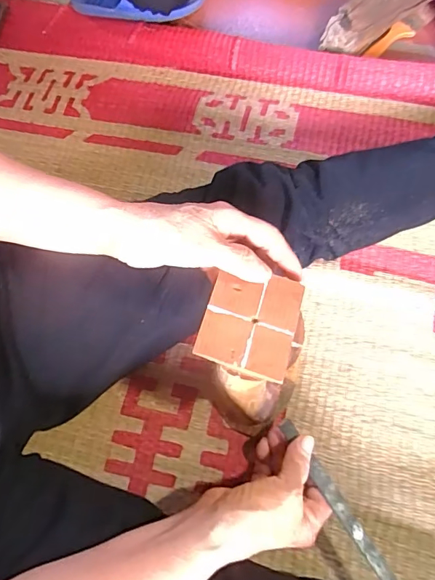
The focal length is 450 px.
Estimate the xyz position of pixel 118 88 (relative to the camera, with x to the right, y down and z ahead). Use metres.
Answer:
(-0.147, -0.300, 0.619)

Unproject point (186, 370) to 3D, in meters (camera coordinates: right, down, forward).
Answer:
(-0.035, 0.082, 0.504)

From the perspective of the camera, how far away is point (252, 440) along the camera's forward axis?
0.48 meters

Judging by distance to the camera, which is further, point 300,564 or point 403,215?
point 403,215

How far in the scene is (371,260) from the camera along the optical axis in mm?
537

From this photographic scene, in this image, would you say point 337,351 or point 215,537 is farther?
point 337,351

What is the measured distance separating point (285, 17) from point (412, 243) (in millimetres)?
423

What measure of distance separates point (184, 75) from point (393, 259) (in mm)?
393

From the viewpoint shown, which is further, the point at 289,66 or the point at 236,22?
the point at 236,22

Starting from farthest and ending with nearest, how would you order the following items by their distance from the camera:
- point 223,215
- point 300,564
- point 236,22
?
point 236,22, point 300,564, point 223,215

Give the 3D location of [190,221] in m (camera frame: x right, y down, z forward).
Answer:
(-0.020, -0.053, 0.328)

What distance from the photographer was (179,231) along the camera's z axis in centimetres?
32.7

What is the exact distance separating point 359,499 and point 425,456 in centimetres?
8.0

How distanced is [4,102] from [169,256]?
0.47 metres

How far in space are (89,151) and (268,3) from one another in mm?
400

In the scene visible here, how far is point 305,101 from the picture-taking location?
0.61 m

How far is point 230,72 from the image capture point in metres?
0.62

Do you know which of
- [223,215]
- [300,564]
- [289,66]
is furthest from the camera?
[289,66]

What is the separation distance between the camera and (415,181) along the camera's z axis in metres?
0.50

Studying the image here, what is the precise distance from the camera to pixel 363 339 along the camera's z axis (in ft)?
1.69

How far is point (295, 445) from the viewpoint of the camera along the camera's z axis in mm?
424

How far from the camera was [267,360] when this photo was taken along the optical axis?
1.116 feet

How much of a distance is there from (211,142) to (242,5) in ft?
0.94
